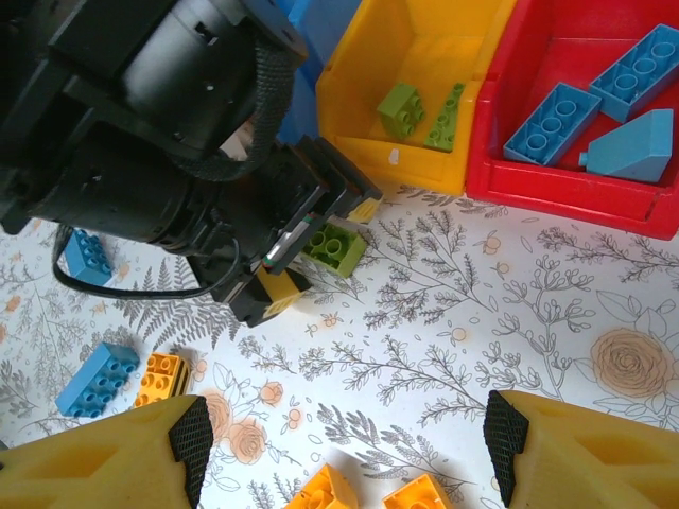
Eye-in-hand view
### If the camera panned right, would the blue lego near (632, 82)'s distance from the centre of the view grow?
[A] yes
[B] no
[B]

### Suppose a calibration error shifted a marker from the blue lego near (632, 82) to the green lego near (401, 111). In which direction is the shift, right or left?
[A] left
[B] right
[A]

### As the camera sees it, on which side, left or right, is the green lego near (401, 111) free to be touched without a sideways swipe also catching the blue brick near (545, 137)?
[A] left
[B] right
[A]

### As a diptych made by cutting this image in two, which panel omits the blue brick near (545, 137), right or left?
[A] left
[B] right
[A]

